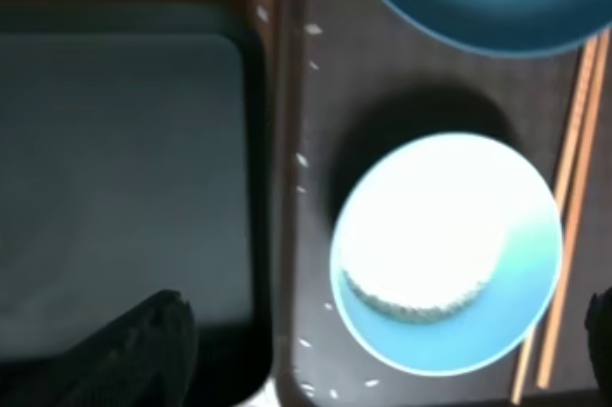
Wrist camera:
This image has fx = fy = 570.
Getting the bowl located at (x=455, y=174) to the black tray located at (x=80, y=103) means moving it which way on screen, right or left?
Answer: Left
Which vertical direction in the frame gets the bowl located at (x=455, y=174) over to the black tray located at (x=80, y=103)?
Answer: Up
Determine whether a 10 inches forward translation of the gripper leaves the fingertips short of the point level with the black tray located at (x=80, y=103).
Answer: Nope
